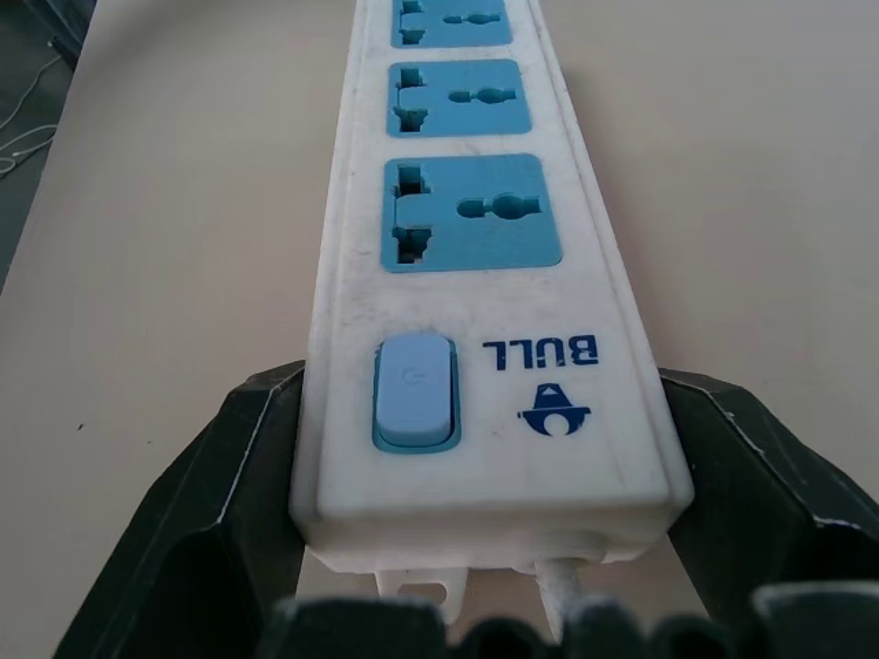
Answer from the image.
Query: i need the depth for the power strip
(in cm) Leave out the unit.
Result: 8
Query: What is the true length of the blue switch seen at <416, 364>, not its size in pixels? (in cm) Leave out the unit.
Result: 2
